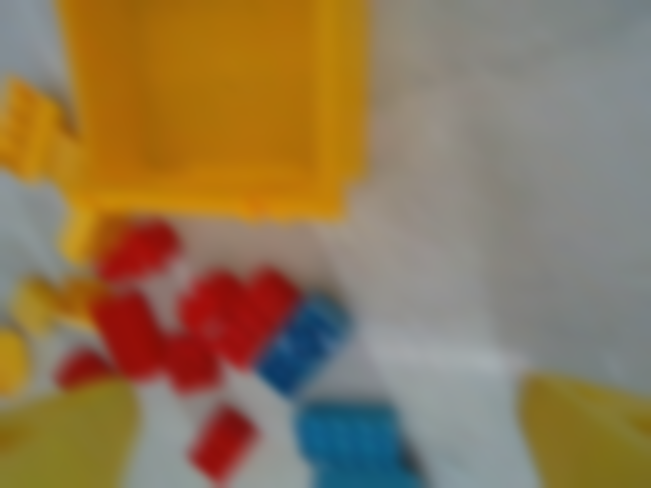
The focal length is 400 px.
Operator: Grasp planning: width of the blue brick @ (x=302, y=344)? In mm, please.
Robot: 31
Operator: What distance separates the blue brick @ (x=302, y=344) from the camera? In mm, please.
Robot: 233
